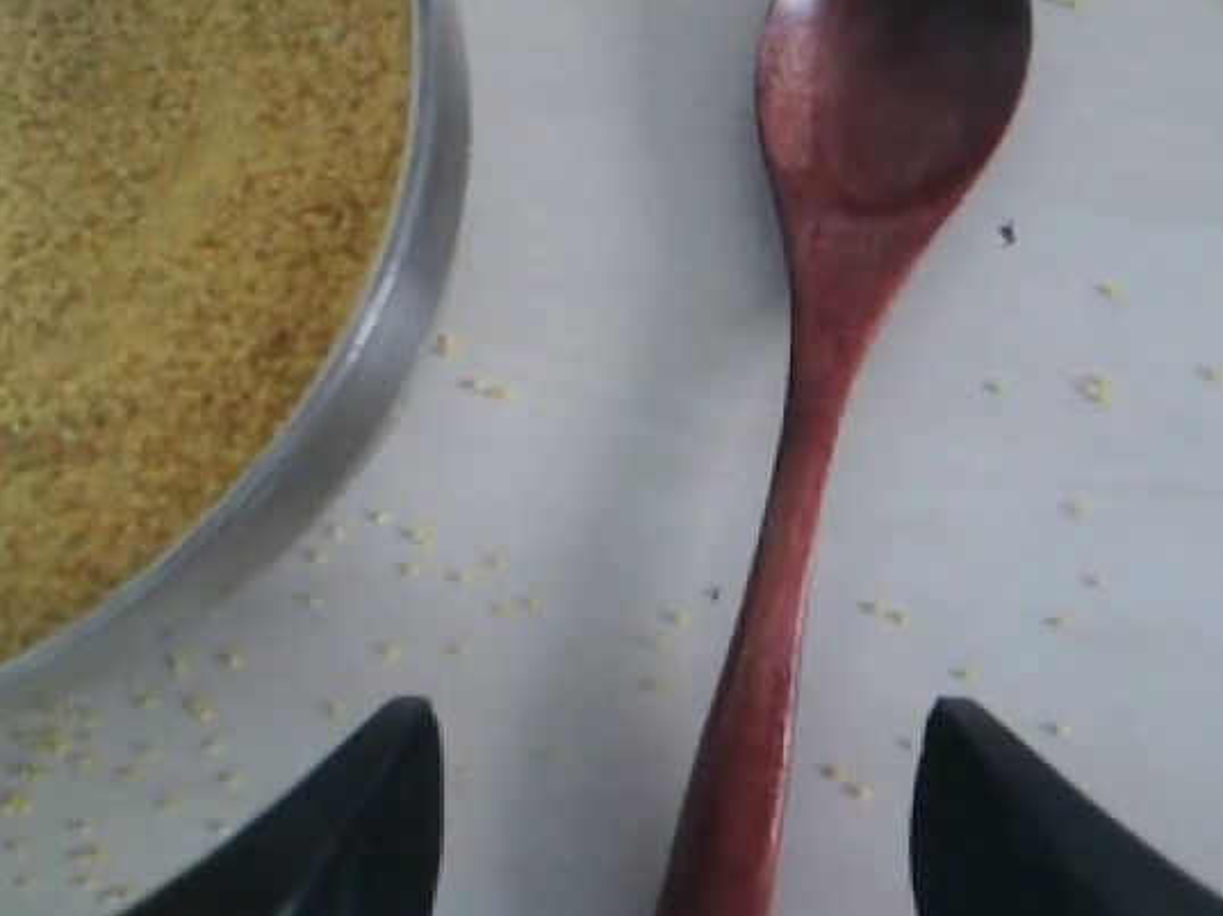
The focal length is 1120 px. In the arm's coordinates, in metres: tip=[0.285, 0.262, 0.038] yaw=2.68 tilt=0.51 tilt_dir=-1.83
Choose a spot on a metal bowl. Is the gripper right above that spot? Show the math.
Metal bowl: pixel (324, 440)
Going straight down, the gripper lands at: (707, 744)
Error right in the image ≈ -0.036 m
Error up in the image ≈ 0.034 m
Image right, in the arm's axes = (cos(yaw), sin(yaw)) = (cos(2.68), sin(2.68)) = (-0.895, 0.445)
Image up, in the arm's axes = (-sin(yaw), cos(yaw)) = (-0.445, -0.895)
Move = error right × image right + error up × image up = -0.036 × (-0.895, 0.445) + 0.034 × (-0.445, -0.895) = (0.017, -0.046) m
Target = tip + move = (0.285, 0.262) + (0.017, -0.046) = (0.302, 0.216) m
Distance to move = √(0.017² + (-0.046)²) = 0.049 m
Lined up (within 0.02 m)? 0.049 ≥ 0.02, so no
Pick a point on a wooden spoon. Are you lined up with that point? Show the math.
Wooden spoon: pixel (891, 80)
Going straight down, the gripper lands at: (707, 744)
Error right in the image ≈ 0.026 m
Error up in the image ≈ 0.101 m
Image right, in the arm's axes = (cos(yaw), sin(yaw)) = (cos(2.68), sin(2.68)) = (-0.895, 0.445)
Image up, in the arm's axes = (-sin(yaw), cos(yaw)) = (-0.445, -0.895)
Move = error right × image right + error up × image up = 0.026 × (-0.895, 0.445) + 0.101 × (-0.445, -0.895) = (-0.068, -0.079) m
Target = tip + move = (0.285, 0.262) + (-0.068, -0.079) = (0.217, 0.183) m
Distance to move = √((-0.068)² + (-0.079)²) = 0.104 m
Lined up (within 0.02 m)? 0.104 ≥ 0.02, so no
